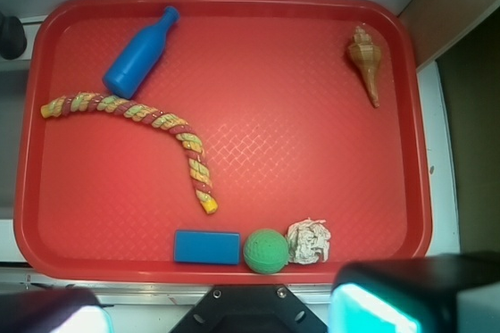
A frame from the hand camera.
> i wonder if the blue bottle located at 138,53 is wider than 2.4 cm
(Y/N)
Y.
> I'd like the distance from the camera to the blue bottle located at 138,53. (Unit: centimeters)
Maybe 31.3 cm.
